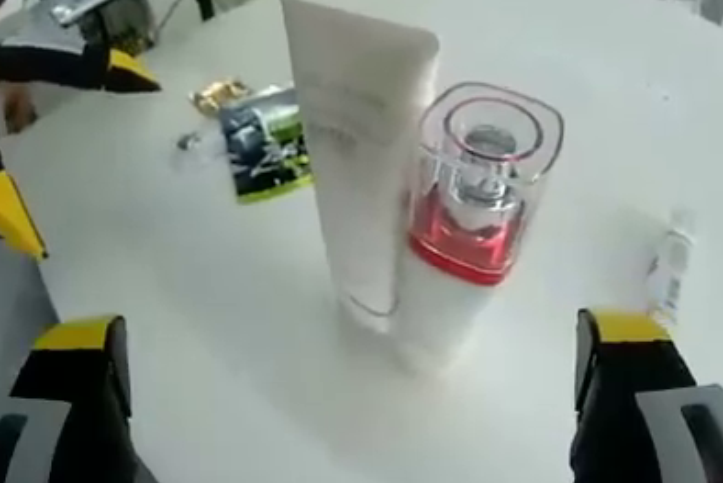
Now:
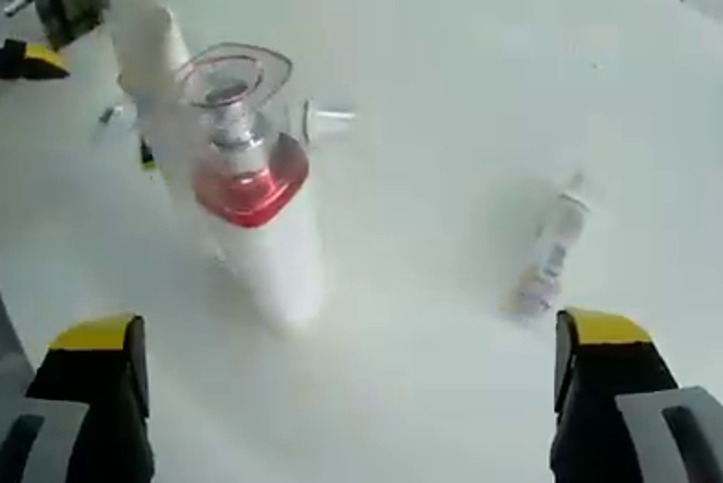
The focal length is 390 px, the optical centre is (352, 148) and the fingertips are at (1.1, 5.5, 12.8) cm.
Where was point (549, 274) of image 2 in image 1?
[669, 306]
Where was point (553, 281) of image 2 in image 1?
[673, 312]
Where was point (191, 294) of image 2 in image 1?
[298, 327]
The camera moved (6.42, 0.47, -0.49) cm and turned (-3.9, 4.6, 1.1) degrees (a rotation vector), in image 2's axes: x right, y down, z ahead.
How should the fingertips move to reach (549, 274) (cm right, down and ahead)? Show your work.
In image 1: (669, 306)
Lens distortion: too large to triangulate
Depth ~ 20.1 cm
Right of the camera ~ 11.7 cm
Down from the camera ~ 7.4 cm
From the fingertips = (right, down, depth) - fingertips = (11.7, 7.4, 20.1) - (1.1, 5.5, 12.8) = (10.6, 1.9, 7.3) cm
If I closed now, would that point be between the fingertips? no
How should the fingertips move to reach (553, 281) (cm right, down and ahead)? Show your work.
In image 1: (673, 312)
Lens distortion: too large to triangulate
Depth ~ 19.7 cm
Right of the camera ~ 11.8 cm
Down from the camera ~ 7.7 cm
From the fingertips = (right, down, depth) - fingertips = (11.8, 7.7, 19.7) - (1.1, 5.5, 12.8) = (10.7, 2.2, 6.9) cm
If I closed now, would that point be between the fingertips? no
